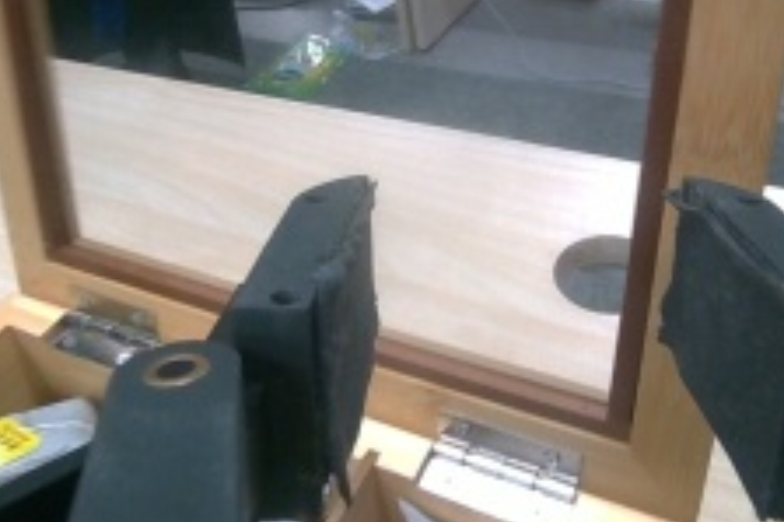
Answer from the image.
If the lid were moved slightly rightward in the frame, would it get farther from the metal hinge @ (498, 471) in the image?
no
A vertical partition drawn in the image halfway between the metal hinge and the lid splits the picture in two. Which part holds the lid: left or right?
left
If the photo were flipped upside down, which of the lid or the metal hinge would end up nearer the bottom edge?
the lid
